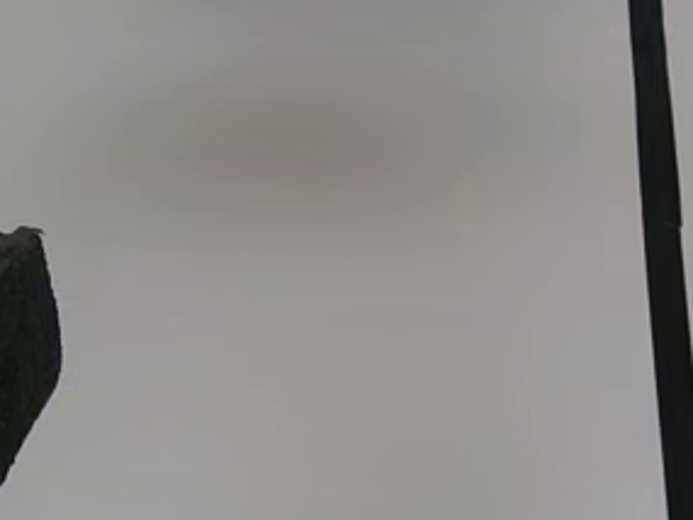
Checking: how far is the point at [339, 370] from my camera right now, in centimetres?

44.5

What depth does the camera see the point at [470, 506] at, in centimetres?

41.8

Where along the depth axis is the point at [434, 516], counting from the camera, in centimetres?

41.7

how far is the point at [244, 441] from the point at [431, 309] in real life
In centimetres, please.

10.3

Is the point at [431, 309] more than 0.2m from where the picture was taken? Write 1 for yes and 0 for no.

1

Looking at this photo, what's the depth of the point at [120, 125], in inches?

19.7

